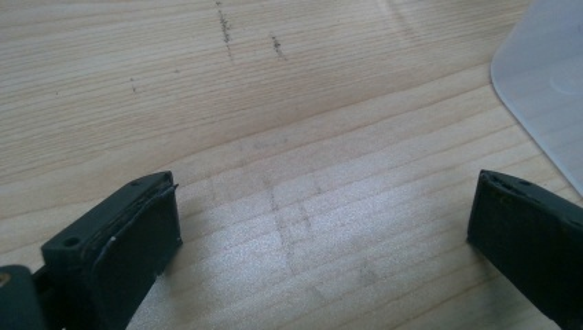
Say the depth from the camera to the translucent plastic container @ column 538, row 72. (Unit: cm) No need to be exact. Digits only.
12
